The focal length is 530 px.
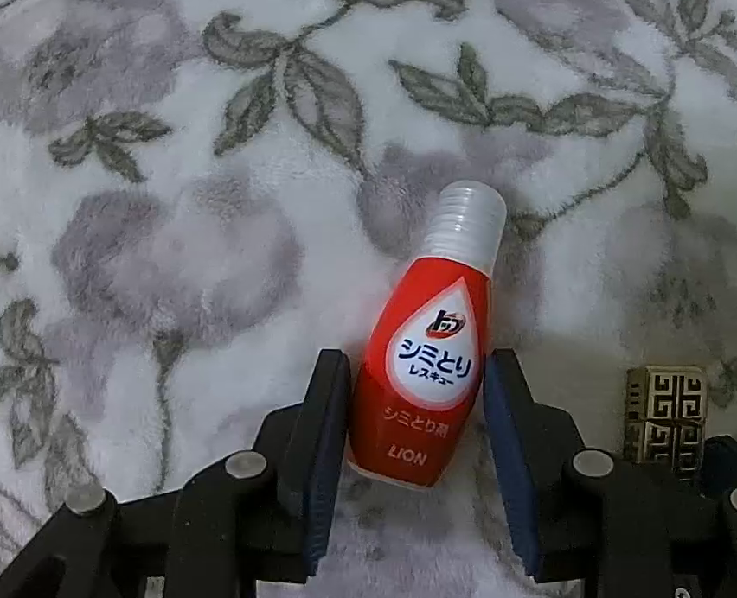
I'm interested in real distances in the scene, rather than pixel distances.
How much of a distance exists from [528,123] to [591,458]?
0.11 metres

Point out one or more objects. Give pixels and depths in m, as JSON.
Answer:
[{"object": "soft blanket", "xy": [241, 52], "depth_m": 0.143}, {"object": "red bottle", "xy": [427, 354], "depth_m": 0.117}]

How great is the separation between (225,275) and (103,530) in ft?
0.25

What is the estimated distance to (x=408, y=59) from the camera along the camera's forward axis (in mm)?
149

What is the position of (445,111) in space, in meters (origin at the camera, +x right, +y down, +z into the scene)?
(0.022, -0.055, 0.148)

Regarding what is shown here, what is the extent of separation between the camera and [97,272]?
12.7cm

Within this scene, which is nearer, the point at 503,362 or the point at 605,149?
the point at 503,362

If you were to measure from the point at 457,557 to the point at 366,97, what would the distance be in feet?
0.43

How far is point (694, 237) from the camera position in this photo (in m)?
0.15

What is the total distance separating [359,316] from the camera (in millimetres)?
135

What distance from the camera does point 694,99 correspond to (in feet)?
0.54

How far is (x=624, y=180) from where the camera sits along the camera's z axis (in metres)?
0.15

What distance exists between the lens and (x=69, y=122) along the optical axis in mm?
132

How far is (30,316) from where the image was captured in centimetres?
12.2

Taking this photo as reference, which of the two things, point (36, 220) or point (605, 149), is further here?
point (605, 149)

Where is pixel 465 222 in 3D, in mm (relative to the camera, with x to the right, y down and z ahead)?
(24, -19, 130)

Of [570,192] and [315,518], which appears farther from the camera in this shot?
[570,192]

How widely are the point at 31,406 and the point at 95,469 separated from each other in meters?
0.02
